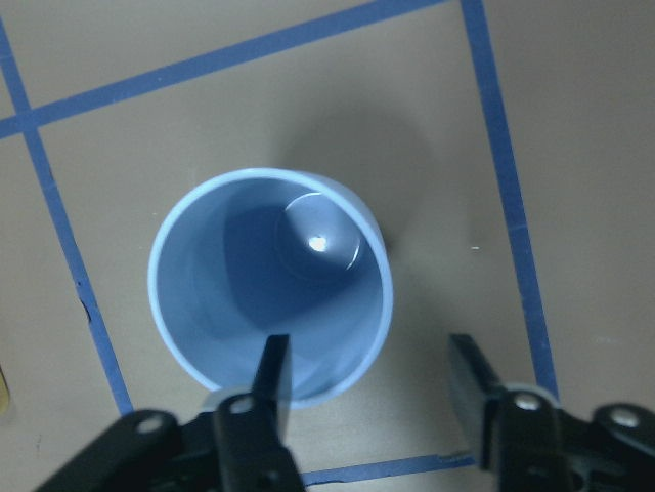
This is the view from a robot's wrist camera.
> Please give distance of point column 546, row 447 from point column 1, row 296. (Unit: metres)
The distance from point column 546, row 447 to point column 1, row 296 is 0.276m.
> Which has the larger distance to the camera, point column 546, row 447 or point column 1, row 296?
Checking point column 546, row 447 against point column 1, row 296, the farther from the camera turns out to be point column 1, row 296.
> Guess how far point column 531, row 253 is from the lens. (Unit: metres)
The distance between the camera and point column 531, row 253 comes out to 0.225m.
